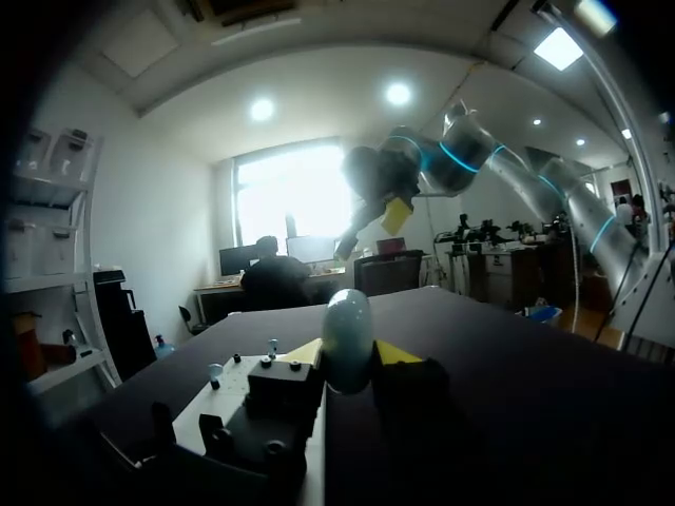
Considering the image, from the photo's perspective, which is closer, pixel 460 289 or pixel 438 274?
pixel 460 289

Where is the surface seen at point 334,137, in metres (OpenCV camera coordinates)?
(-0.172, -1.639, 2.710)

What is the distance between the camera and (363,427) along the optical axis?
15.0 centimetres

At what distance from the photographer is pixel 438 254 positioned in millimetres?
2662

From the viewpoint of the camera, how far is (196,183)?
223.1cm

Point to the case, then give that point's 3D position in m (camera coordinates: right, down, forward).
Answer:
(348, 334), at (0.000, 0.036, 0.099)

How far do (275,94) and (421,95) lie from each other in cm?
157.1

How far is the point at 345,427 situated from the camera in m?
0.15

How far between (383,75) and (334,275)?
6.715 feet

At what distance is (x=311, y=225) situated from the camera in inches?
108.46

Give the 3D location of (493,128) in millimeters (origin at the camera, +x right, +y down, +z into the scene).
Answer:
(2142, -1910, 2325)

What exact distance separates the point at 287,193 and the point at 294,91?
1.35 m

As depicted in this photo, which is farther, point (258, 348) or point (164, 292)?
point (164, 292)

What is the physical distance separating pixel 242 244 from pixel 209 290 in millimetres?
918

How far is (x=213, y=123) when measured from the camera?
182.0 cm

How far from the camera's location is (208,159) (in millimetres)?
2476

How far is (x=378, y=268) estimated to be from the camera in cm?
125.7

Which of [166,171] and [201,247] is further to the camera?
[201,247]
